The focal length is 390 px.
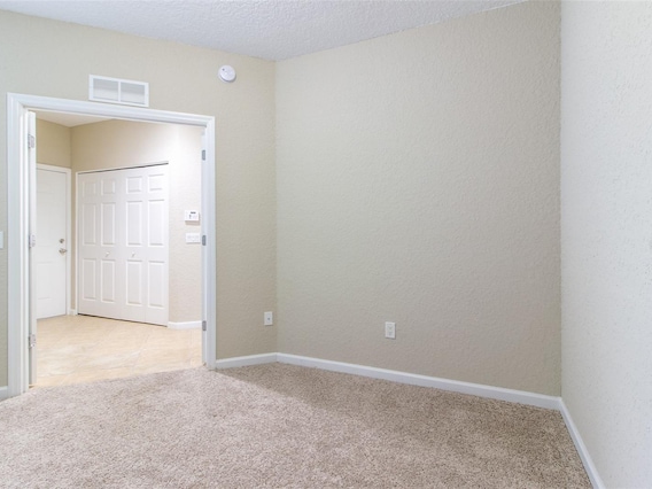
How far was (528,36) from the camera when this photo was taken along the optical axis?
2.45 metres

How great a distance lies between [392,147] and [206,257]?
1722 mm

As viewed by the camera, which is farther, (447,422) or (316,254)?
(316,254)

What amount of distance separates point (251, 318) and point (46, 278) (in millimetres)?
3767

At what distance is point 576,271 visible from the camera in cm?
202

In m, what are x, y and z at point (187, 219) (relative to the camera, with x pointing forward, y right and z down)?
(4.74, -1.71, -0.30)

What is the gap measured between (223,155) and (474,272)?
2147mm

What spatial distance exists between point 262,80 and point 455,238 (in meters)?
2.08

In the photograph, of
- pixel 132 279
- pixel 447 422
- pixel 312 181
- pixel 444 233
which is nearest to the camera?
pixel 447 422

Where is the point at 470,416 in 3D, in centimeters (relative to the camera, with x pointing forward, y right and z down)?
(233, 86, 103)

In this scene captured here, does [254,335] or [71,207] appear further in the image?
[71,207]

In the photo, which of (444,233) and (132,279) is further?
(132,279)

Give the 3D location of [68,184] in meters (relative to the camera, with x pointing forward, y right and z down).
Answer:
(5.48, -3.69, -0.86)

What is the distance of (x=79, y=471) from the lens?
5.82ft

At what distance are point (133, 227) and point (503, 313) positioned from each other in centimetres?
451

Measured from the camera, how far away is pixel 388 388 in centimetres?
276

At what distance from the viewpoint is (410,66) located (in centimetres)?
284

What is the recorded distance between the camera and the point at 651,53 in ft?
3.76

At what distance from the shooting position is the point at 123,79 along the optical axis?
9.42ft

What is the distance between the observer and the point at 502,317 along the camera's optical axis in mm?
2558

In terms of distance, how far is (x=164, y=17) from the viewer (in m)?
2.67

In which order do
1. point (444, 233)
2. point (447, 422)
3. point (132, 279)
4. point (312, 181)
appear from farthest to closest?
point (132, 279) > point (312, 181) > point (444, 233) > point (447, 422)

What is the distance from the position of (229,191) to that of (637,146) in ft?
8.74
